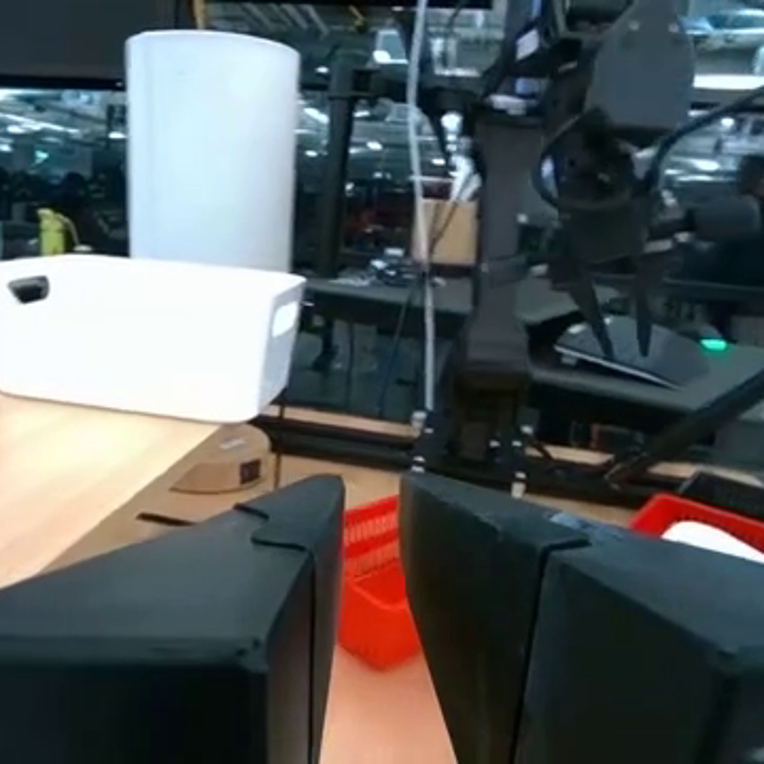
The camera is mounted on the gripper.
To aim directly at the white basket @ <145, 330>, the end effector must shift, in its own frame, down.
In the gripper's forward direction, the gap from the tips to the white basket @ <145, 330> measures 32.0 cm.
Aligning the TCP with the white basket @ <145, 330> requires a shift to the left.
